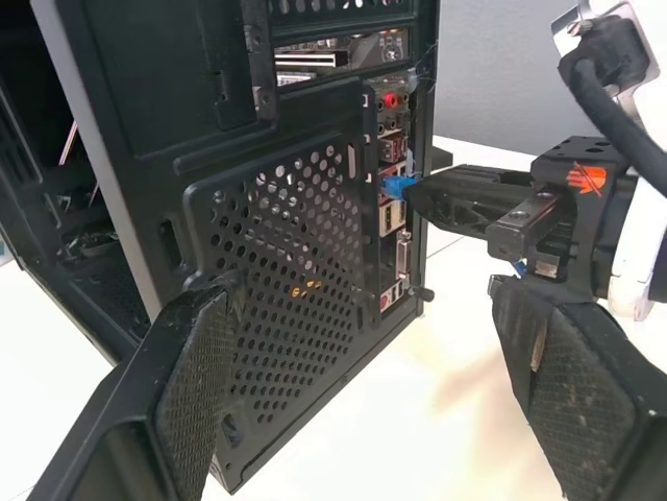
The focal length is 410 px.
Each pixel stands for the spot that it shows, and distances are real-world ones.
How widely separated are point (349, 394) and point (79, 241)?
30.9 centimetres

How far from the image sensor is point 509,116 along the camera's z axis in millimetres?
766

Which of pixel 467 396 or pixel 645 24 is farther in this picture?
pixel 467 396

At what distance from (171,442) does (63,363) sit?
1.034 feet

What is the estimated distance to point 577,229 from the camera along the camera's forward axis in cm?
14.6

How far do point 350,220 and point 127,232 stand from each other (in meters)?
0.11

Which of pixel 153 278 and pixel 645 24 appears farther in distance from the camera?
pixel 153 278

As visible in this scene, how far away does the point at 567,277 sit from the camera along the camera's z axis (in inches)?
5.94

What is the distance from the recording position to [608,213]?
13.8 centimetres

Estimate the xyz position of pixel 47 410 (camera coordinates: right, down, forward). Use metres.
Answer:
(-0.190, 0.106, 0.273)

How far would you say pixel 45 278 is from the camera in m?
0.38

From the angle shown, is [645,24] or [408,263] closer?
[645,24]

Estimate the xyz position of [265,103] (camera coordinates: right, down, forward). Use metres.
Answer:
(-0.026, -0.057, 0.158)

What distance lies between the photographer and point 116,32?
0.12 m

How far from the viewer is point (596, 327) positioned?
6.7 centimetres

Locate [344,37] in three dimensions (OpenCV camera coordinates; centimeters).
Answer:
(0.6, -10.1, 19.1)

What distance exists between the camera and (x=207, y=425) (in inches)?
3.04

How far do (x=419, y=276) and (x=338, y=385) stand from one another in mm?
96

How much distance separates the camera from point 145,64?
125 millimetres

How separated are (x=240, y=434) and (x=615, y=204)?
19.2cm

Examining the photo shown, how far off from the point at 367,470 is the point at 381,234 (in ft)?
0.43

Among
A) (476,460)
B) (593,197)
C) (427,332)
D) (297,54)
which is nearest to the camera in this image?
(593,197)

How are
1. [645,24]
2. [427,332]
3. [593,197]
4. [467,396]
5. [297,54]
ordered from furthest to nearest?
[427,332] → [467,396] → [297,54] → [593,197] → [645,24]
